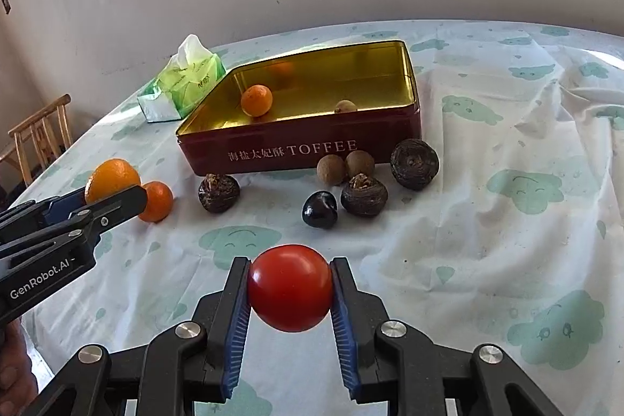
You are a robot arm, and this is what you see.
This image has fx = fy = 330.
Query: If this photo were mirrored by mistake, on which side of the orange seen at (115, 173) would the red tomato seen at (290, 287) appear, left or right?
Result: left
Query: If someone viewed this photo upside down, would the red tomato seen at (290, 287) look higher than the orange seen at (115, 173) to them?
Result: yes
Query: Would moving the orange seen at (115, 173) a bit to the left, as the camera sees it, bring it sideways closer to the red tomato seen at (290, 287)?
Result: no
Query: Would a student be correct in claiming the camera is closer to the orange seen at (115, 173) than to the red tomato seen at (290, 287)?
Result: no
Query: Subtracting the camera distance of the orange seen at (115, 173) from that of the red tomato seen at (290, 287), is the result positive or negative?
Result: negative
